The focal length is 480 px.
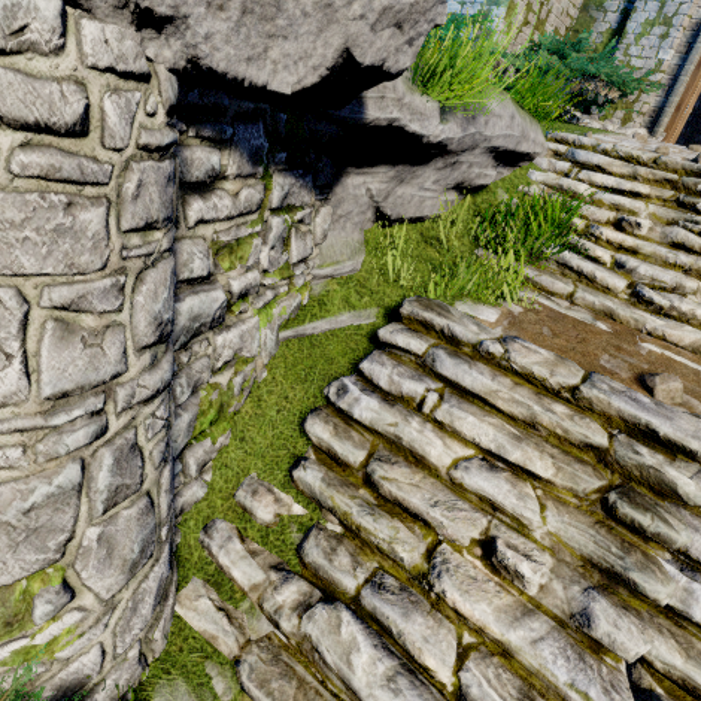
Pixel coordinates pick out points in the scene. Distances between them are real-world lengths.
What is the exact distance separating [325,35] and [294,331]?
2454 millimetres

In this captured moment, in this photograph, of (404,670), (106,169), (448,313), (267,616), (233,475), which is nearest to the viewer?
(106,169)

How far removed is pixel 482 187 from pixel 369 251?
189 cm

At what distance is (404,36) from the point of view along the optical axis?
2.69 meters

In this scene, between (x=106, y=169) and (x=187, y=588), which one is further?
(x=187, y=588)

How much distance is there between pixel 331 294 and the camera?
4769 mm

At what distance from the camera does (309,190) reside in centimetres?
418

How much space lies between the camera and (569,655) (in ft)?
9.63

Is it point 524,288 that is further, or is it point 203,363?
point 524,288

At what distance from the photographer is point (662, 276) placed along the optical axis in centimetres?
529

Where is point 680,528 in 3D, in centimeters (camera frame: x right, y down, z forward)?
(212, 113, 325)

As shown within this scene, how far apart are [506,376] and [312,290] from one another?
6.56ft

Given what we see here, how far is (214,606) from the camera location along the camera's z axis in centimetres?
317

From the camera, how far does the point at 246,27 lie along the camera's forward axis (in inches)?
87.9

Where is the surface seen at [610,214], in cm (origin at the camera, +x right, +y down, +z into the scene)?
(322, -171, 597)

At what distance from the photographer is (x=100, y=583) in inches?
93.1

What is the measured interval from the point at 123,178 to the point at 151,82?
1.62ft

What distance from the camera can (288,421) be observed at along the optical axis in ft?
13.2

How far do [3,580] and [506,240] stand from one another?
5.53 meters

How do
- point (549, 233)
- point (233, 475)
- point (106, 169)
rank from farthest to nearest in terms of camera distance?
point (549, 233) → point (233, 475) → point (106, 169)

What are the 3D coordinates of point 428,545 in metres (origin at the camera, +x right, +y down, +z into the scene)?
(0.53, 1.31, 3.37)

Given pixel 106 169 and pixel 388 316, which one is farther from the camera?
pixel 388 316

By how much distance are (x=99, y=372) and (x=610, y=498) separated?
3.28m
